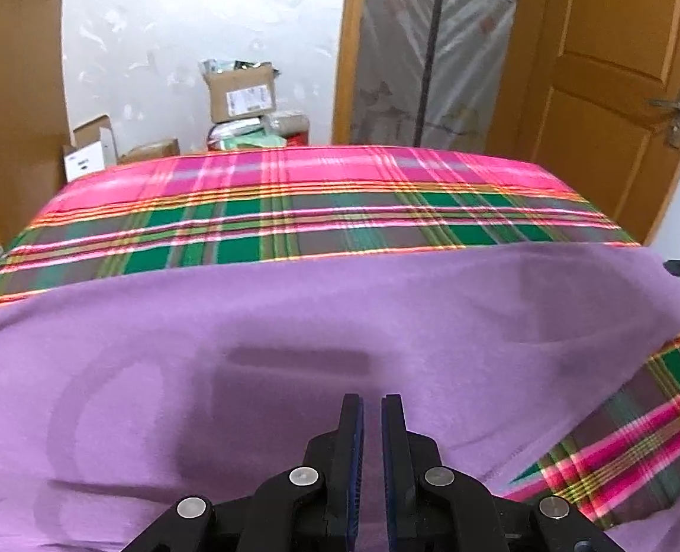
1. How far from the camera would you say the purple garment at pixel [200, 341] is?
19.1 cm
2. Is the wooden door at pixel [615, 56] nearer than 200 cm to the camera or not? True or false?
true
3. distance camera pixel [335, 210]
34.2 cm
